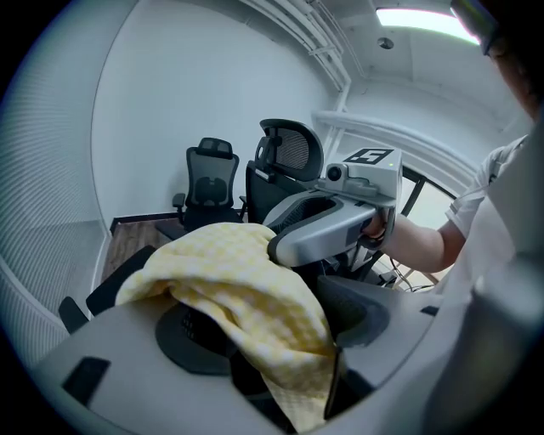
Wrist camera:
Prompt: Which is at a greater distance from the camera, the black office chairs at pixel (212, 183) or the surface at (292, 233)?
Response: the black office chairs at pixel (212, 183)

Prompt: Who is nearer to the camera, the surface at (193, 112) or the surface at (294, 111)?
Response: the surface at (193, 112)

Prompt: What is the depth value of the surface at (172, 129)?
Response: around 95.4 cm

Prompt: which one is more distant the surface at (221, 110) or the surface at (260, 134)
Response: the surface at (260, 134)

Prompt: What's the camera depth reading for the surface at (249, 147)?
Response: around 162.0 cm

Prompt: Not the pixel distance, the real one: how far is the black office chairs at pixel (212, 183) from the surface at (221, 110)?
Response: around 88.8 cm

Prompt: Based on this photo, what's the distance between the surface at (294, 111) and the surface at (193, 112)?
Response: around 147.3 cm

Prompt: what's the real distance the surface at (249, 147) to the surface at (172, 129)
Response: around 96.9 cm

